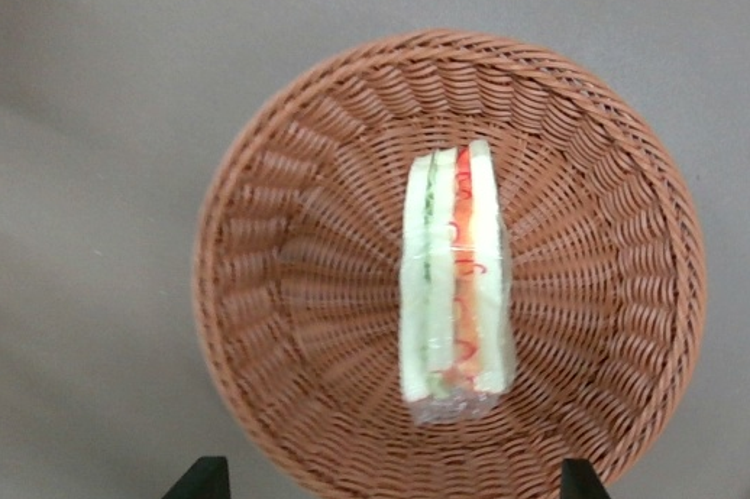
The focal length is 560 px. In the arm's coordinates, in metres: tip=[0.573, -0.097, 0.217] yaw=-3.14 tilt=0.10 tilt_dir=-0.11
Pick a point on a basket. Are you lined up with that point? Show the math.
Basket: at (294, 308)
Going straight down, the gripper lands at: (431, 374)
Gap right in the picture ~ -0.103 m
Gap up in the picture ~ 0.006 m
Picture right, in the arm's axes = (cos(yaw), sin(yaw)) = (cos(-3.14), sin(-3.14)) = (-1.000, -0.002)
Picture up, in the arm's axes = (-sin(yaw), cos(yaw)) = (0.002, -1.000)
Move = gap right * picture right + gap up * picture up = -0.103 * (-1.000, -0.002) + 0.006 * (0.002, -1.000) = (0.103, -0.006) m
New position = tip + move = (0.573, -0.097) + (0.103, -0.006) = (0.676, -0.103) m
Length of the move = sqrt(0.103**2 + (-0.006)**2) = 0.103 m
Lined up (within 0.02 m)? 0.103 >= 0.02, so no
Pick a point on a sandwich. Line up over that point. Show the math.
Sandwich: at (455, 274)
Going straight down, the gripper lands at: (431, 374)
Gap right in the picture ~ 0.009 m
Gap up in the picture ~ 0.041 m
Picture right, in the arm's axes = (cos(yaw), sin(yaw)) = (cos(-3.14), sin(-3.14)) = (-1.000, -0.002)
Picture up, in the arm's axes = (-sin(yaw), cos(yaw)) = (0.002, -1.000)
Move = gap right * picture right + gap up * picture up = 0.009 * (-1.000, -0.002) + 0.041 * (0.002, -1.000) = (-0.009, -0.041) m
New position = tip + move = (0.573, -0.097) + (-0.009, -0.041) = (0.564, -0.138) m
Length of the move = sqrt((-0.009)**2 + (-0.041)**2) = 0.042 m
Lined up to begin with (within 0.02 m)? 0.042 >= 0.02, so no
